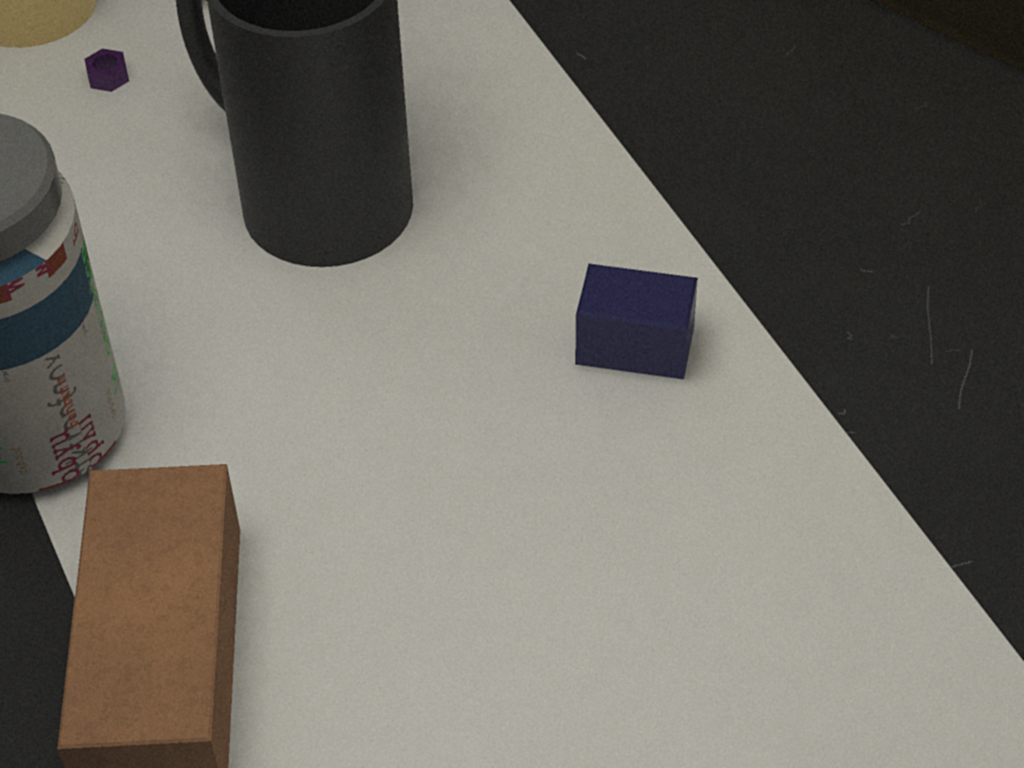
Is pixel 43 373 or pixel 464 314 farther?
pixel 464 314

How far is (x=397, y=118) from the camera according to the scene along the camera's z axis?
0.722 meters

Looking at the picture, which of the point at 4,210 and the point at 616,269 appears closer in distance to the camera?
the point at 4,210

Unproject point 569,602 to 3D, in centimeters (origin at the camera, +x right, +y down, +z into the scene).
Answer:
(1.9, 7.1, 64.9)

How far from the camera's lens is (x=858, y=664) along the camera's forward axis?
2.071 ft

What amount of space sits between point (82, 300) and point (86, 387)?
3.4 cm

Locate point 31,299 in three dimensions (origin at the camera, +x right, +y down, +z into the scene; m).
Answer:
(-0.147, -0.026, 0.615)

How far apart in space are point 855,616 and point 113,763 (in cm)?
23.6

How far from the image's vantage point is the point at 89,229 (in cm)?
76.6

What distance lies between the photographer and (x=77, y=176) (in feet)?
2.577

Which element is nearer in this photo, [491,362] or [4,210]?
[4,210]

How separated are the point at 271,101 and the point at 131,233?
0.104 m

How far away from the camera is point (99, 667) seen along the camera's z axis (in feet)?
1.942

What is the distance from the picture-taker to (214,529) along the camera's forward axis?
2.049 ft

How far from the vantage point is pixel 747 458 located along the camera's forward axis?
68.6 cm

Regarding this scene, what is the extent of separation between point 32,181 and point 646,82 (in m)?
0.297

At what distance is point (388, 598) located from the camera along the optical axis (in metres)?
0.651
